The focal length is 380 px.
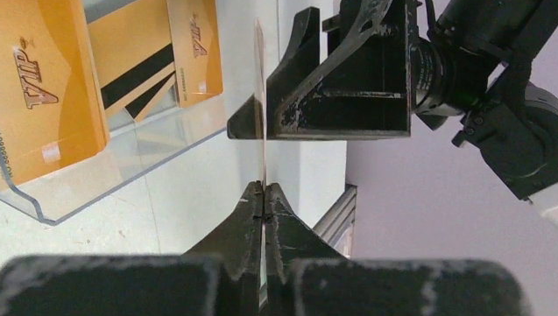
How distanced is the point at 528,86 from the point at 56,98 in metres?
0.329

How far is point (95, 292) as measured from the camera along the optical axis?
32mm

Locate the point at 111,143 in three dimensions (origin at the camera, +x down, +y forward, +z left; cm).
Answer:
(-0.9, 24.1, 10.9)

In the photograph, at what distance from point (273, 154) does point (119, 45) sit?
240 mm

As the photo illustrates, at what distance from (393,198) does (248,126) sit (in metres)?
0.553

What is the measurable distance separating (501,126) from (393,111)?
0.339 feet

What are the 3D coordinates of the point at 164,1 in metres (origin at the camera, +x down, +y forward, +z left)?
(-0.106, 0.249, 0.078)

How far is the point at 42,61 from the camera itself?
17.6 centimetres

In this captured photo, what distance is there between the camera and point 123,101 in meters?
0.238

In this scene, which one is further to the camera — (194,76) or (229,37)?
(229,37)

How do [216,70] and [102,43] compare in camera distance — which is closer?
[102,43]

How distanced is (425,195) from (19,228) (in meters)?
0.637

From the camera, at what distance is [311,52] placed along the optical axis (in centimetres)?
26.8

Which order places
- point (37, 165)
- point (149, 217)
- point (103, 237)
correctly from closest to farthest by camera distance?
point (37, 165), point (103, 237), point (149, 217)

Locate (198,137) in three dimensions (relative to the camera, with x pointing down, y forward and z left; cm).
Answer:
(-1.7, 31.7, 6.8)

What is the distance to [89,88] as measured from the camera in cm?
20.1

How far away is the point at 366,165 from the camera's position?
72.7cm

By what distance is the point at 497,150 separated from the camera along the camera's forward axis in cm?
27.3

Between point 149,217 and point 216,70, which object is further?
point 216,70

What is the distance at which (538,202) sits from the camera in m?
0.283

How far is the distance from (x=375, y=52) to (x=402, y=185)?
53.0cm

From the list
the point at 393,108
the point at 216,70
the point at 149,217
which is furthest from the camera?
the point at 216,70

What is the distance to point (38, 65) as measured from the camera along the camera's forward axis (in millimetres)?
174
